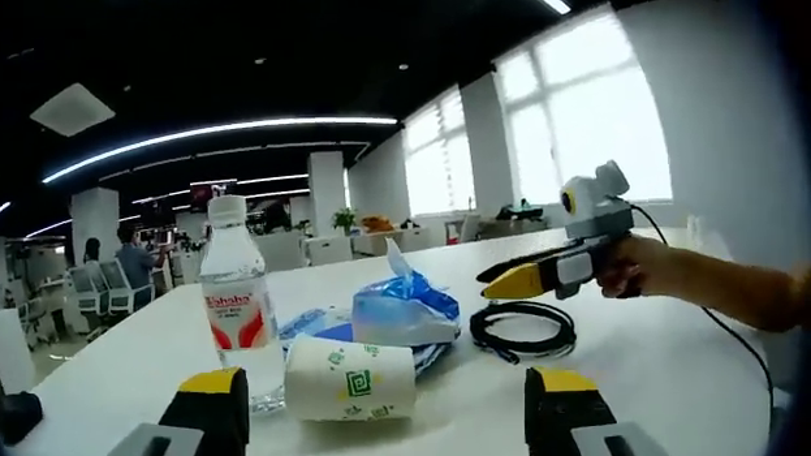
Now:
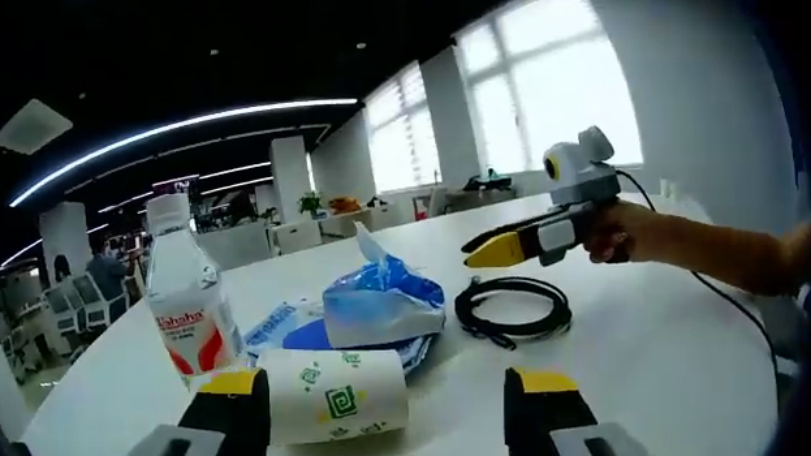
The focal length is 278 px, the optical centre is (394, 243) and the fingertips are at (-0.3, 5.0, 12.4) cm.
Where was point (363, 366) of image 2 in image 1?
[381, 356]
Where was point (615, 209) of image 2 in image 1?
[627, 243]
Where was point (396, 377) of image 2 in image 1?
[408, 369]
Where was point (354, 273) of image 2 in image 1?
[382, 283]
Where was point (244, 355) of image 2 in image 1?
[277, 340]
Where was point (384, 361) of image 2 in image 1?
[399, 355]
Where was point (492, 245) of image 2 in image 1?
[512, 276]
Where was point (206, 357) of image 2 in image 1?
[245, 336]
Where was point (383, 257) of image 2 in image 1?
[409, 272]
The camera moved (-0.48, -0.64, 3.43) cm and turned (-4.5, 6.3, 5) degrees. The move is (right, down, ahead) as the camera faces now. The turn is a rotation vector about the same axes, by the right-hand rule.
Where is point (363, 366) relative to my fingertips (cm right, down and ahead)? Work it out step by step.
Match in image 1: (381, 356)
Lens distortion: small
With the camera's turn undone = (381, 356) rotated by (4.5, -6.3, -5) degrees = (360, 334)
Parallax in y = 334 - 366 = -32 px
Pixels from centre = 334 - 243 = 91 px
Depth = (focal length · move down - pixels from centre · move ahead) / parallax = (278 · (-0.64) - 91 · 3.43) / (-32) = (-177.92 - 312.13) / (-32) = -490.05 / (-32) = 15.3 cm
Right of the camera ≈ -1.9 cm
Down from the camera ≈ 7.3 cm
Offset = (right, down, depth) - fingertips = (-1.9, 7.3, 15.3) - (-0.3, 5.0, 12.4) = (-1.6, 2.3, 2.9) cm
If I closed now, would that point be between the fingertips? no
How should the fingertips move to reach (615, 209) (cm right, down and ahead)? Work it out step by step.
Match in image 1: (627, 243)
Lens distortion: too large to triangulate
Depth ≈ 20.8 cm
Right of the camera ≈ 21.8 cm
Down from the camera ≈ -3.4 cm
Offset = (right, down, depth) - fingertips = (21.8, -3.4, 20.8) - (-0.3, 5.0, 12.4) = (22.1, -8.4, 8.4) cm
If I closed now, would that point be between the fingertips? no
